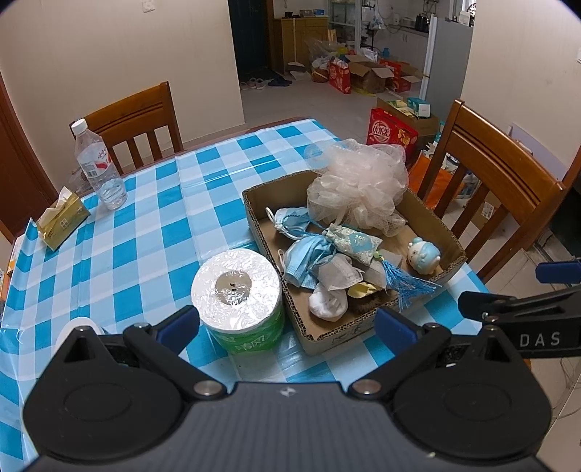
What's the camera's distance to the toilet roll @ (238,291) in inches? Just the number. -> 10.8
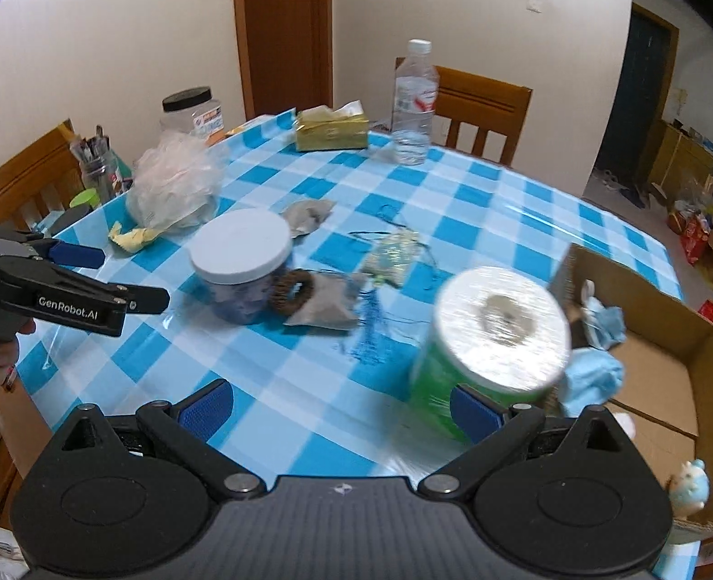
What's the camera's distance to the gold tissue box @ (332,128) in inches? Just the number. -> 21.9
